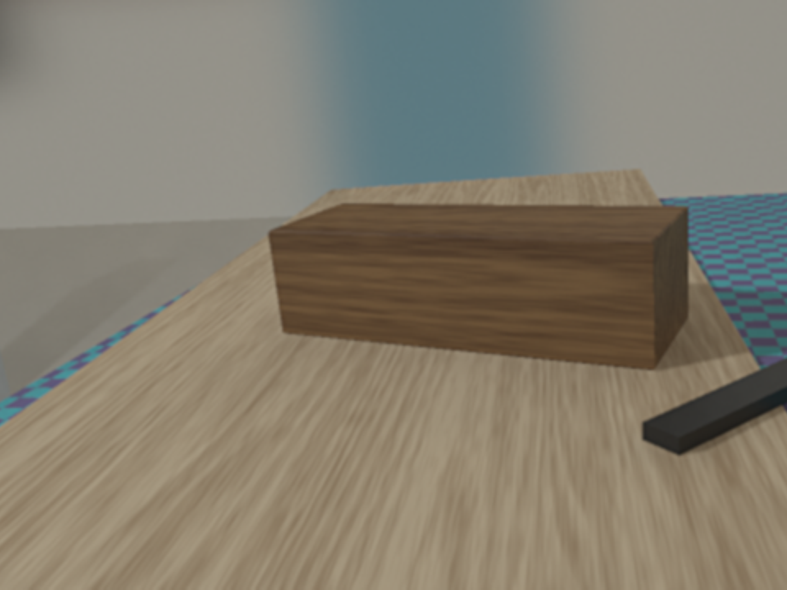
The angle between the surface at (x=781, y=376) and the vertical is 90°.
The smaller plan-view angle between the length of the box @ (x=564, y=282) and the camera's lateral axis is 30°.
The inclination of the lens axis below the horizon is 17°.
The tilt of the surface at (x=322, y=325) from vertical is 0°.
